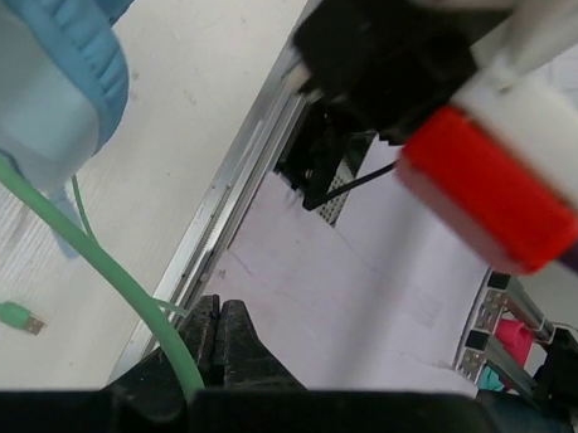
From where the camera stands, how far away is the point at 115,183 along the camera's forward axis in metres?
0.380

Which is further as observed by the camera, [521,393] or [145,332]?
[521,393]

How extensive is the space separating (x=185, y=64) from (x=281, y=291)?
9.36 inches

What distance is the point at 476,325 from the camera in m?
0.813

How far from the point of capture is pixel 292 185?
1.673 feet

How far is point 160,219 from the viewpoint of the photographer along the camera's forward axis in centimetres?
40.9

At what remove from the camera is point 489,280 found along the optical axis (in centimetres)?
83.7

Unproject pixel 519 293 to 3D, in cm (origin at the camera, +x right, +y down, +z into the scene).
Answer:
(38.7, 13.2, 86.2)

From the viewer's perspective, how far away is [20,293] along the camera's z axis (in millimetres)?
334

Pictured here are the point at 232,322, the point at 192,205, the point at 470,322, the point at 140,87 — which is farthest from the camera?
the point at 470,322

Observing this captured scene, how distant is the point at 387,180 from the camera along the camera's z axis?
63.0 cm

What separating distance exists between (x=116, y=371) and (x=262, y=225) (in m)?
0.192

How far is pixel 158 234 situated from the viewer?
409mm

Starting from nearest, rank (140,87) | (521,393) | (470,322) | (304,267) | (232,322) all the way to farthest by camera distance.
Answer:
(232,322) → (140,87) → (304,267) → (470,322) → (521,393)

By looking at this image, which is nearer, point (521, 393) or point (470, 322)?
point (470, 322)

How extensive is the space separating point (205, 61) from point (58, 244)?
0.200 m

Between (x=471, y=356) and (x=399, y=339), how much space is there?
0.640 ft

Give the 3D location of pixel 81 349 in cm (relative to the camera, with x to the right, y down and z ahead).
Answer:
(-16.3, 10.4, 36.7)

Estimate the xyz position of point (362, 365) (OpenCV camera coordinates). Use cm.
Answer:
(9.2, 18.9, 62.3)

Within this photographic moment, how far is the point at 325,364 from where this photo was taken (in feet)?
1.872

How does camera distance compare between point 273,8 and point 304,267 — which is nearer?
point 273,8

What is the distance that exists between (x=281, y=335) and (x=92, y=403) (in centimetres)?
49.0

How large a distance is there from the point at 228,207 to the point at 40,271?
177mm
